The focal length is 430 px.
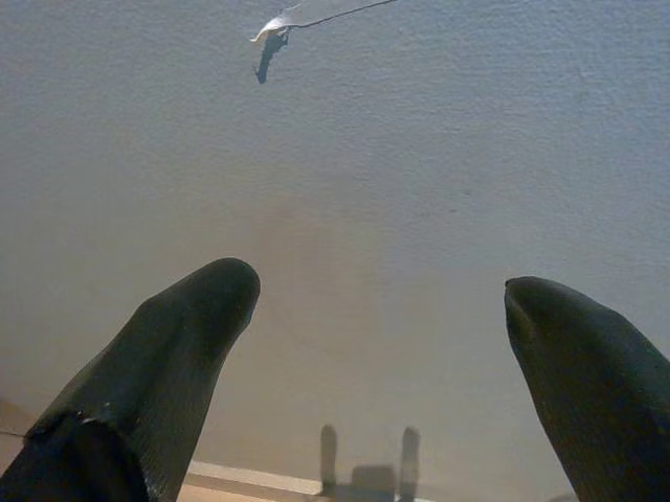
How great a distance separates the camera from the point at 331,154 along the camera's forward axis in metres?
0.202

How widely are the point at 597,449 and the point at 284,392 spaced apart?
364 millimetres

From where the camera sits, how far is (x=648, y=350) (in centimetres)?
6.8

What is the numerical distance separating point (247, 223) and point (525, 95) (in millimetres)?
154

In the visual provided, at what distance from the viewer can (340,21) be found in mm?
160

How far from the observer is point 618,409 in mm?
64

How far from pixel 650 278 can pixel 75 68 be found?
11.72 inches

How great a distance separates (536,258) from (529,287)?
0.467 ft

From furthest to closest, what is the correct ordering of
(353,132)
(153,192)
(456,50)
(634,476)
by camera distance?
(153,192)
(353,132)
(456,50)
(634,476)

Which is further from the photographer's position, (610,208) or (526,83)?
(610,208)

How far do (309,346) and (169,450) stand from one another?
26.6 cm

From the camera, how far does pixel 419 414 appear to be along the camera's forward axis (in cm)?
38.9

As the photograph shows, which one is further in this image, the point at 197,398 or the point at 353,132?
the point at 353,132

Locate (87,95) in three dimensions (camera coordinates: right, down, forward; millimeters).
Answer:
(-118, -72, 198)

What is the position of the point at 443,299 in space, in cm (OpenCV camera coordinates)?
(6.4, 3.1, 26.2)

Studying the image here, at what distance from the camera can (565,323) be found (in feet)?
0.262

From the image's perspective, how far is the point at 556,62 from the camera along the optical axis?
0.156 meters

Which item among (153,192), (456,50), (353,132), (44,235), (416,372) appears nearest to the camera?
(456,50)

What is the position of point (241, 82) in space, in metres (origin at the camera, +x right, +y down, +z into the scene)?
(-0.042, -0.072, 0.183)

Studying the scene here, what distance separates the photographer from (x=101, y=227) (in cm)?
26.5

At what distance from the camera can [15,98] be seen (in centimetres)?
20.5

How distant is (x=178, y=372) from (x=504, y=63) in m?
0.155

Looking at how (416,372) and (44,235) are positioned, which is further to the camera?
(416,372)
